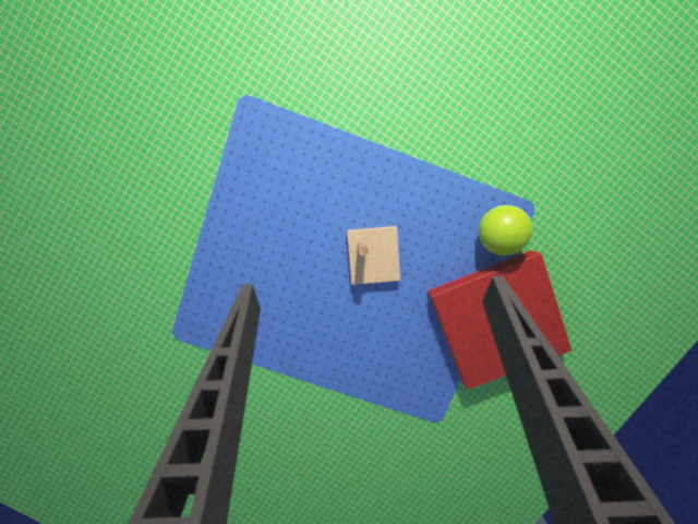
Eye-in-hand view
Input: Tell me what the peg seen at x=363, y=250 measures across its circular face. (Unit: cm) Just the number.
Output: 1.0
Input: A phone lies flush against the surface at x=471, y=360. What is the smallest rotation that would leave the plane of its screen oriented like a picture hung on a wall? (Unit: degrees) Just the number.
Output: 90
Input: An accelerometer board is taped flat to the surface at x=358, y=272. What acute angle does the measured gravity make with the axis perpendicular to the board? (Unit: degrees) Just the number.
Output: 0
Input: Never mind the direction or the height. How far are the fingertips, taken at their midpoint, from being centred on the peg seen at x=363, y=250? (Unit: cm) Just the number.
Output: 1.8
